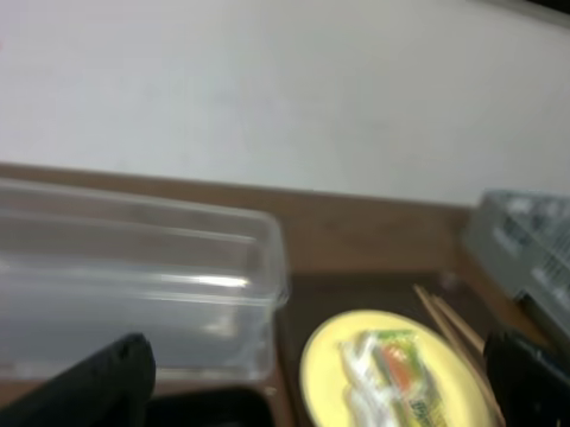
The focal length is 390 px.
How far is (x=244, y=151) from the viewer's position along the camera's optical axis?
628 mm

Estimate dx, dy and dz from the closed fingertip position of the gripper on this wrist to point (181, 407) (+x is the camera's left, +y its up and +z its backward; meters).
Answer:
(0.086, -0.115, -0.206)

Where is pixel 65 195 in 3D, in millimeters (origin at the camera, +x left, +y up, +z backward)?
(210, 18, -388)

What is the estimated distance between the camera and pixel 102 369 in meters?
0.08

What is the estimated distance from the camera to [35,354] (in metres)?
0.34

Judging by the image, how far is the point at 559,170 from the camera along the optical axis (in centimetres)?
78.1

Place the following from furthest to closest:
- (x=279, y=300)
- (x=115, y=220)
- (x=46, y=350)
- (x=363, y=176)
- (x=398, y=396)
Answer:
(x=363, y=176)
(x=115, y=220)
(x=398, y=396)
(x=46, y=350)
(x=279, y=300)

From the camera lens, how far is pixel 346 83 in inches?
23.48

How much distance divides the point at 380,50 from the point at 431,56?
8.9 cm

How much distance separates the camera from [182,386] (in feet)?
1.13

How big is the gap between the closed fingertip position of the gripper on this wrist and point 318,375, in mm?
305

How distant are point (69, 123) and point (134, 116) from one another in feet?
0.28

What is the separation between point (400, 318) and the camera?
46.5 cm

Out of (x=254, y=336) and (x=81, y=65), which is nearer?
(x=254, y=336)

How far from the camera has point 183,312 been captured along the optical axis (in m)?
0.36

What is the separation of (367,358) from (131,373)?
0.35 metres

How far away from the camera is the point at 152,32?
0.51 meters

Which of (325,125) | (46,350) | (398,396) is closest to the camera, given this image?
(46,350)

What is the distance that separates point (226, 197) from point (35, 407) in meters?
0.56

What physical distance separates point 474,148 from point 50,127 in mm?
702

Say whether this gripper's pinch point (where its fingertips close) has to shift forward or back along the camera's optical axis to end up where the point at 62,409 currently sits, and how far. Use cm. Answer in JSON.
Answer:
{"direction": "back", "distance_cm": 2.6}

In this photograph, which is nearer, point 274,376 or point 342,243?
point 274,376

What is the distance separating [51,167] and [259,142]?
30.3 centimetres

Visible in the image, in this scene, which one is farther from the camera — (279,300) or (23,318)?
(23,318)

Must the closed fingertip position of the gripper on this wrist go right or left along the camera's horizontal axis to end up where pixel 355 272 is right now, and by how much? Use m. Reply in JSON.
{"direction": "right", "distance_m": 0.087}

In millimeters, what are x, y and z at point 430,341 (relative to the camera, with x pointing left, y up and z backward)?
(-164, -144, -420)

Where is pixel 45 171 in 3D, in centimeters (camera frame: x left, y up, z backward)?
(33.9, 6.0, -57.6)
